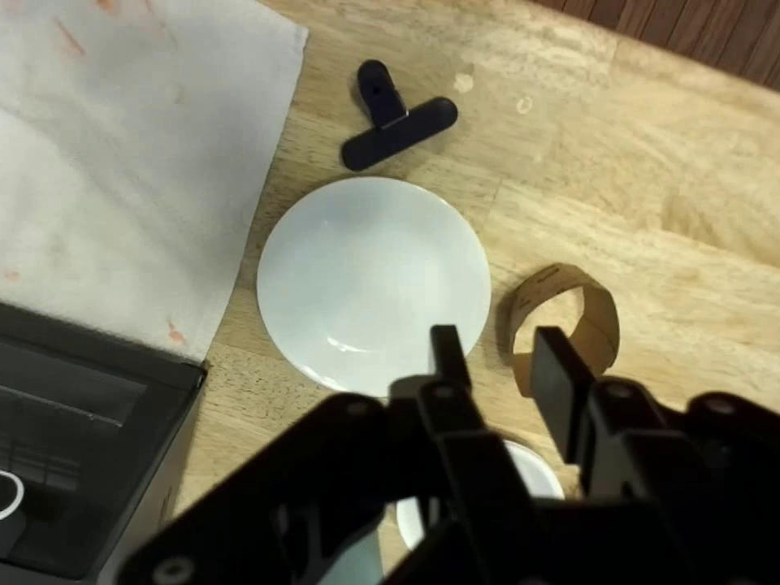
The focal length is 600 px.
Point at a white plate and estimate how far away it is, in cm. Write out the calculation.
Position in the image: (373, 273)
Edge pixels: (270, 335), (472, 229)
Size in the image = sqrt((472 - 270)**2 + (335 - 229)**2) = 228 px
Physical size ~ 17.0 cm
Depth = focal length * physical size / size in the image = 600 * 17.0 / 228 = 44.7 cm
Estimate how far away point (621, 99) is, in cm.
40.3
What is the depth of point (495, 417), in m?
0.496
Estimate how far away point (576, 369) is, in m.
0.141
